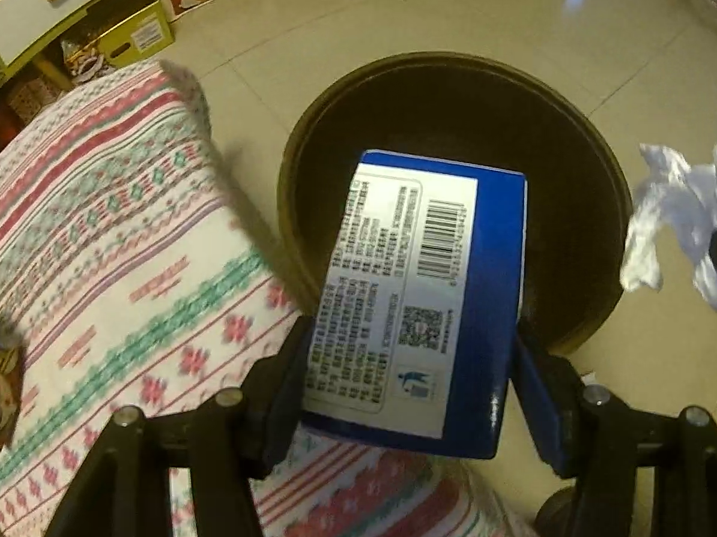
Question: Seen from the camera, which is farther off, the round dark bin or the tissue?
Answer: The round dark bin

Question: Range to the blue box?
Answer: Around 3.9 inches

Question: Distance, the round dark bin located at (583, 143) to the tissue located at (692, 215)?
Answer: Around 7.1 inches

